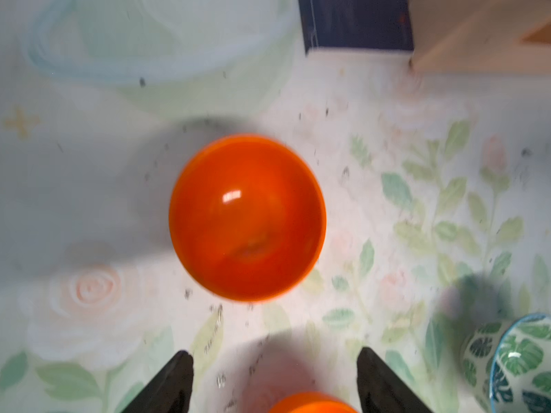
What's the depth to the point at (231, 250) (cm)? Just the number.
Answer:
19.7
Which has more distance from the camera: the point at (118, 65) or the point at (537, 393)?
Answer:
point at (537, 393)
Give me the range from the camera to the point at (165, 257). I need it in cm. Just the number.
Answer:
19.6
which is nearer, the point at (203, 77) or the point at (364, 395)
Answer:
point at (364, 395)
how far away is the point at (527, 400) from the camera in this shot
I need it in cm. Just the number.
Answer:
24.4
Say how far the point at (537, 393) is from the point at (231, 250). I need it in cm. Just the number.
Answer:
36.5
